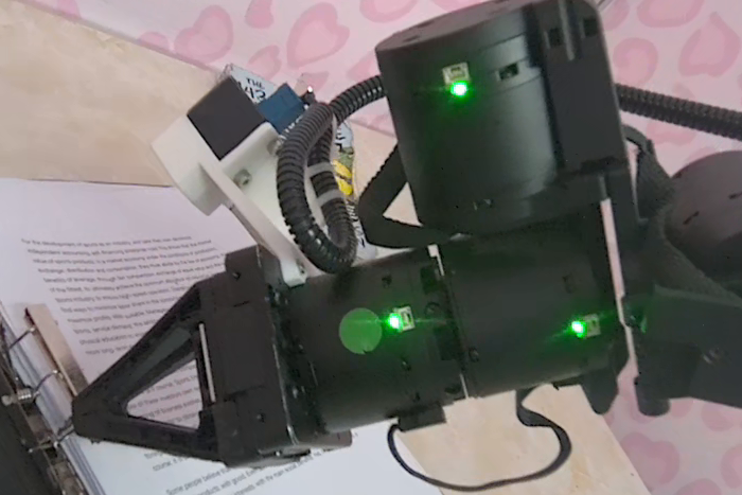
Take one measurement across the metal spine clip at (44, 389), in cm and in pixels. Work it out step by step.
Actual size ≈ 3.7 cm
Endpoints: (3, 409), (81, 372)
Apparent size = sqrt((81 - 3)^2 + (409 - 372)^2) = 86 px
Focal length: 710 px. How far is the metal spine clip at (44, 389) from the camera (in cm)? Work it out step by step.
Depth = focal length * actual size / apparent size = 710 * 3.7 / 86 = 30.5 cm
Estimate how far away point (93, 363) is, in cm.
34.1
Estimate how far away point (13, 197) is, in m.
0.392
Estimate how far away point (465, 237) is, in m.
0.244
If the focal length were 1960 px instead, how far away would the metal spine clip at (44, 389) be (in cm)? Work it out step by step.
Depth = focal length * actual size / apparent size = 1960 * 3.7 / 86 = 84.3 cm
